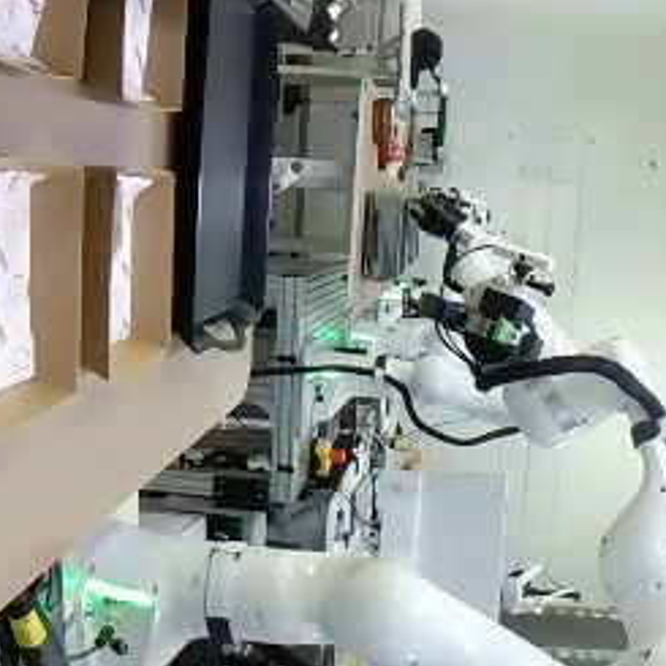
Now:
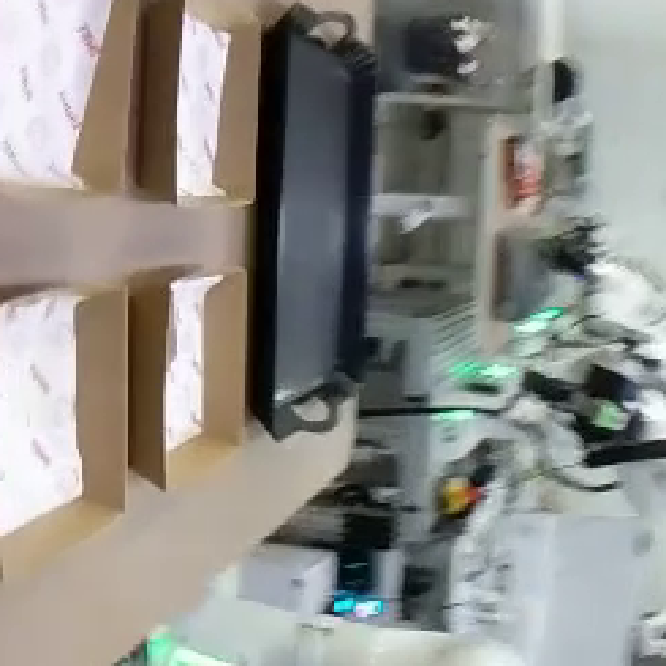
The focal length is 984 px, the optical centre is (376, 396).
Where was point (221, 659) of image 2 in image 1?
[132, 587]
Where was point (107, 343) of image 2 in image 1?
[64, 222]
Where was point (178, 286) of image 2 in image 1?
[121, 179]
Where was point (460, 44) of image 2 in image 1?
[330, 12]
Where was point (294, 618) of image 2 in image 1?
[201, 545]
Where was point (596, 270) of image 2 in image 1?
[467, 229]
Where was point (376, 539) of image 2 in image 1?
[248, 500]
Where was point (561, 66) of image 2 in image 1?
[422, 37]
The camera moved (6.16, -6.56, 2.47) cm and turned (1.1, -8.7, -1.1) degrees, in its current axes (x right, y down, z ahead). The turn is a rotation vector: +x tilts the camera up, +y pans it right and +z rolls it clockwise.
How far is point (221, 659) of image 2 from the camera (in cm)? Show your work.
Match in image 1: (132, 587)
Lens distortion: too large to triangulate
Estimated depth ≈ 106.7 cm
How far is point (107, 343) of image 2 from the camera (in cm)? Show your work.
Match in image 1: (64, 222)
Lens distortion: too large to triangulate
Estimated depth ≈ 57.0 cm
